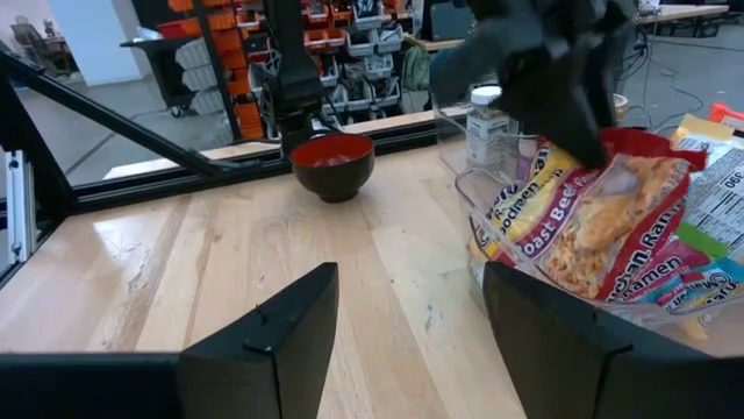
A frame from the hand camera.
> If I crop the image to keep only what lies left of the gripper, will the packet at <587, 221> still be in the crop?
no
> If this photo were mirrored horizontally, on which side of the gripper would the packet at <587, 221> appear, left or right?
left
